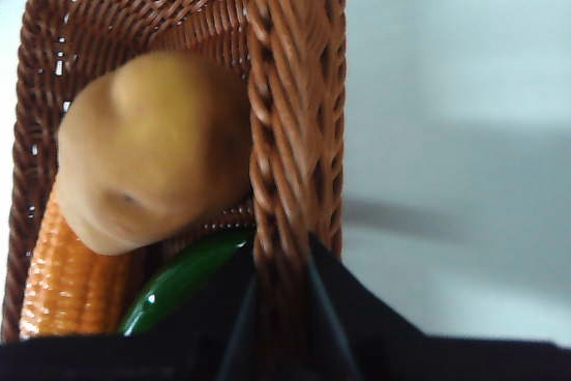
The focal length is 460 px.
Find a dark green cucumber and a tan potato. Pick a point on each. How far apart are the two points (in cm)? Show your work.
Dark green cucumber: pixel (182, 275), depth: about 17.9 cm
Tan potato: pixel (151, 152), depth: about 16.3 cm
Gap in the image plane: about 4.8 cm
Depth gap = 17.9 - 16.3 = 1.6 cm
Straight-line distance = sqrt(gap in the image plane^2 + depth gap^2) = sqrt(4.8^2 + 1.6^2) = 5.1 cm
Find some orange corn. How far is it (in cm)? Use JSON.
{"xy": [68, 283], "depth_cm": 18.8}
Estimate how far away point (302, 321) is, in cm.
10.8
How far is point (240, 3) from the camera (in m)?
0.222
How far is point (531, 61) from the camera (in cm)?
20.1
